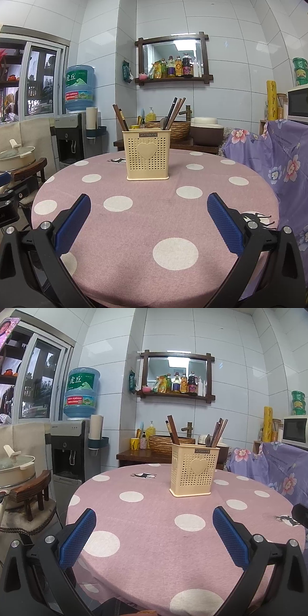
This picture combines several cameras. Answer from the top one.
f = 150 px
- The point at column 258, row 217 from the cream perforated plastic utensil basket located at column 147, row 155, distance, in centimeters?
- 34.5 cm.
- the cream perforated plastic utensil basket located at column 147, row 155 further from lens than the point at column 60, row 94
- Nope.
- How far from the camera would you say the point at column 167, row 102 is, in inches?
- 54.8 in.
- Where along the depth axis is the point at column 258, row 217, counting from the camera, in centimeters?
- 23.1 cm.
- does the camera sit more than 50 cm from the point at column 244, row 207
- Nope.
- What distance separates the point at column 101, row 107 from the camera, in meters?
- 1.172 m.
